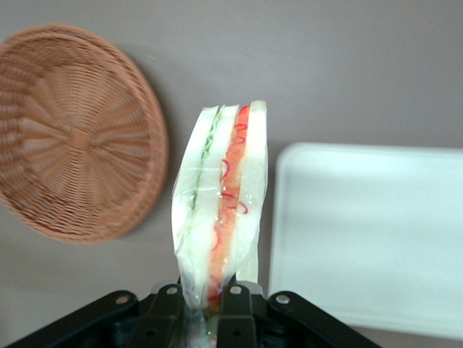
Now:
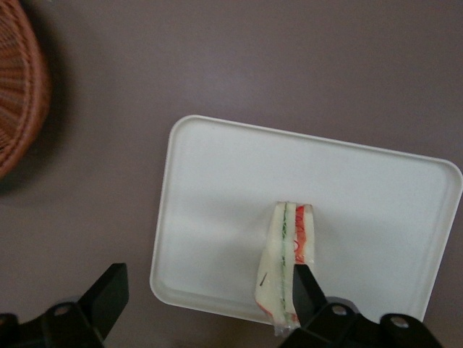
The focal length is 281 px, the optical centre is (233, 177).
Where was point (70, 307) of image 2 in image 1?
on the gripper
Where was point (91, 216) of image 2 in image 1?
hidden
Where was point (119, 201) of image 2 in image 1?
hidden
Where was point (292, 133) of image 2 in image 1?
[398, 149]
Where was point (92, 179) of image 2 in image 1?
hidden
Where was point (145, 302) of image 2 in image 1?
hidden
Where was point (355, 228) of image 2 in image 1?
out of view
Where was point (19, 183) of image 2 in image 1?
[142, 221]
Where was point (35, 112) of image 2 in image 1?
[164, 165]
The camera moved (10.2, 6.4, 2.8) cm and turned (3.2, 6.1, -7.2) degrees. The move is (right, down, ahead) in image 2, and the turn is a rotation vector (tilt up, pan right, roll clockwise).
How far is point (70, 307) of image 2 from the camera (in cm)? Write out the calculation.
Same point in image 1: it moves with the camera, so can't triangulate
Depth ≈ 10.7 cm
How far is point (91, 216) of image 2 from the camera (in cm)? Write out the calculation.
Same point in image 1: hidden, so can't triangulate
Depth ≈ 39.4 cm
